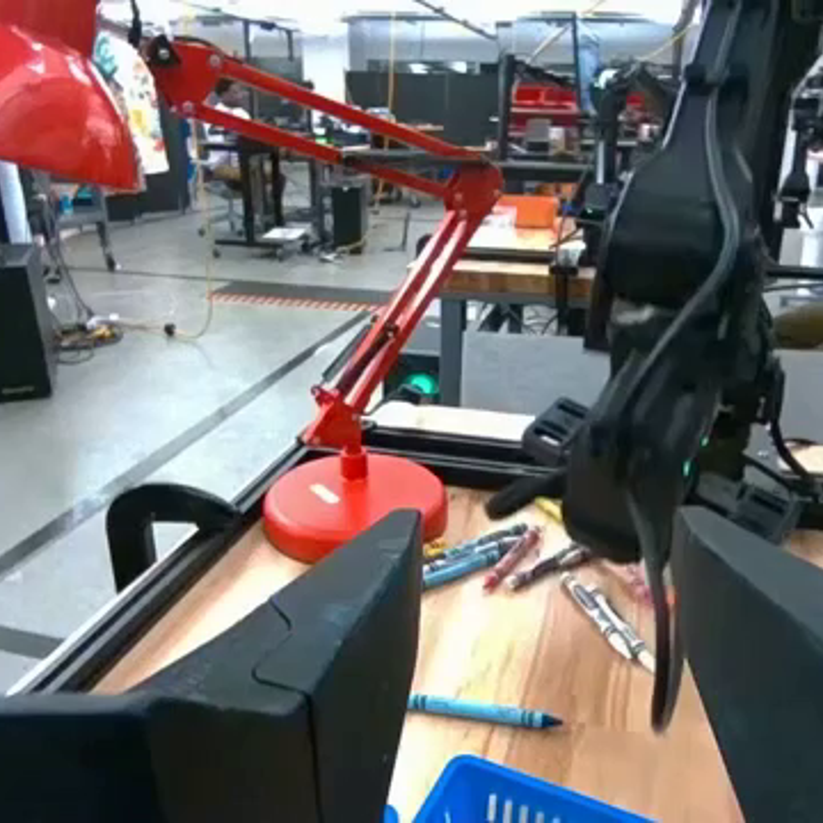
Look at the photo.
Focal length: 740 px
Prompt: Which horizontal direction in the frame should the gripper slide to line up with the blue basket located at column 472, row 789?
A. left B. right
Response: A. left

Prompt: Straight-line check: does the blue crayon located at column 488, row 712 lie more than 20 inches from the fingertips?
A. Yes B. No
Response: B. No

